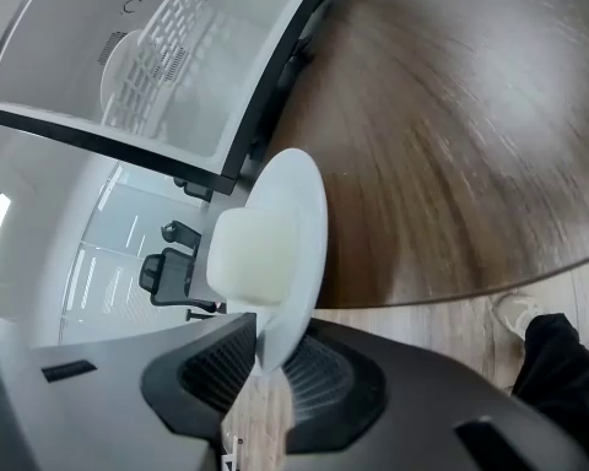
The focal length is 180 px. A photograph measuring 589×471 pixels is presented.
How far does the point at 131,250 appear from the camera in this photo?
212.3cm

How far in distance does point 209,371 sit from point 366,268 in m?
0.078

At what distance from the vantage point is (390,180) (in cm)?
7.2

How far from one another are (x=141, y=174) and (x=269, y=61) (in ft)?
11.612

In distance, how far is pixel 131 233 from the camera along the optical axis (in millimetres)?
2179

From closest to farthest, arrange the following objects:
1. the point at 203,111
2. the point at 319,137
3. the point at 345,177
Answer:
the point at 345,177
the point at 319,137
the point at 203,111

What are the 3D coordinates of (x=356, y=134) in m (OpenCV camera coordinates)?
(0.036, -0.056, 0.095)

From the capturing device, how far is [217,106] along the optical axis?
329mm

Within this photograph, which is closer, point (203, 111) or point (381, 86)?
point (381, 86)

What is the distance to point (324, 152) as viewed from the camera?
11.8 centimetres

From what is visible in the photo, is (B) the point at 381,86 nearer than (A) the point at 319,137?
Yes

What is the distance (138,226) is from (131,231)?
0.122 m

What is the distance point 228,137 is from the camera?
0.204 metres

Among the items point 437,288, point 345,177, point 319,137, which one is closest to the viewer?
point 437,288

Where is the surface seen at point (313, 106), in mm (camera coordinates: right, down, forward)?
(20, -120, 151)

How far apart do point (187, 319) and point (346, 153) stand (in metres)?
1.375

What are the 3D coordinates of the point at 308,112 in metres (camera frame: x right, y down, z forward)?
(0.016, -0.116, 0.155)

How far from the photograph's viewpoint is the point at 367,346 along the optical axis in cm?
7.0

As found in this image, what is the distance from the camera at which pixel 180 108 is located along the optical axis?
301 mm

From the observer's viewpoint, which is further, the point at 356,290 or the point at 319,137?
the point at 319,137

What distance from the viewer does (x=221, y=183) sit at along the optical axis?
0.215 meters

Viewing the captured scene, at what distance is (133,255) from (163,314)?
977 mm

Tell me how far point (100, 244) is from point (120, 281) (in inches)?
25.41
